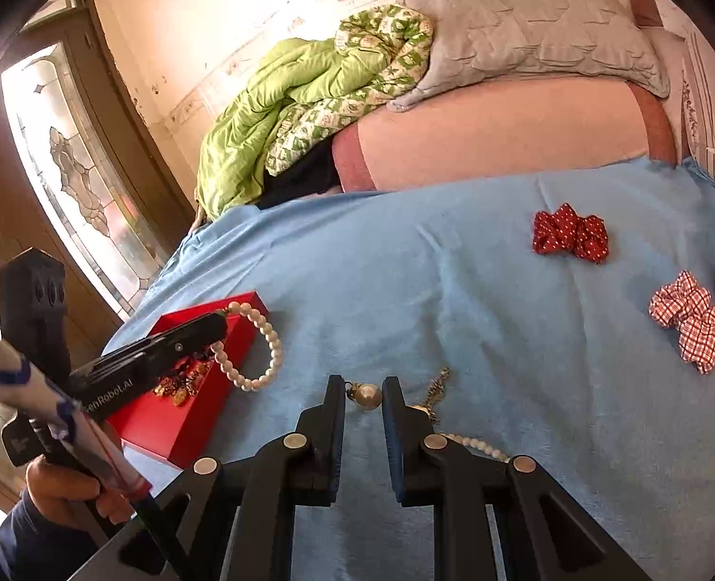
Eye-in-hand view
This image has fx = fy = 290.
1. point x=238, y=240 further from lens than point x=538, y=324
yes
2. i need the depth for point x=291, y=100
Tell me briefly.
Maybe 67.5 cm.
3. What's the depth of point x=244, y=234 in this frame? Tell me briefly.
Approximately 62.4 cm.
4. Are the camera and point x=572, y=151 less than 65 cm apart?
yes
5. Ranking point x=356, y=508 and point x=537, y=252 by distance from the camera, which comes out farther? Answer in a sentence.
It's point x=537, y=252.
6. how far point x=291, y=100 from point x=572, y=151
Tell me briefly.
approx 70.1 cm
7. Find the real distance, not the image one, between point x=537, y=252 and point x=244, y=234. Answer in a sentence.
I'd say 57.7 cm.
